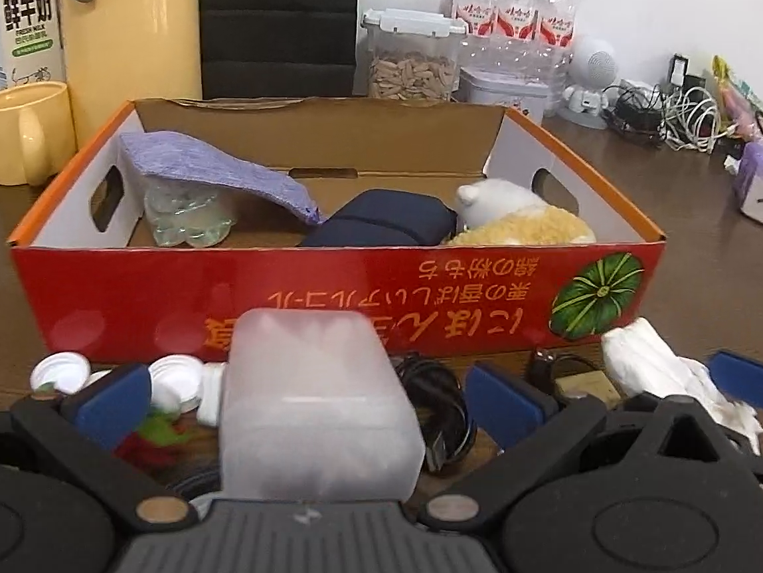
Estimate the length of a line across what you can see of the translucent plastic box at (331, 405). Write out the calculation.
Physical size: about 6.4 cm
Edge pixels: (220, 403), (413, 408)
Size in the image = sqrt((413 - 220)^2 + (408 - 403)^2) = 193 px
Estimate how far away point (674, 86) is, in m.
0.624
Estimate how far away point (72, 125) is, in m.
0.442
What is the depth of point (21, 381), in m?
0.219
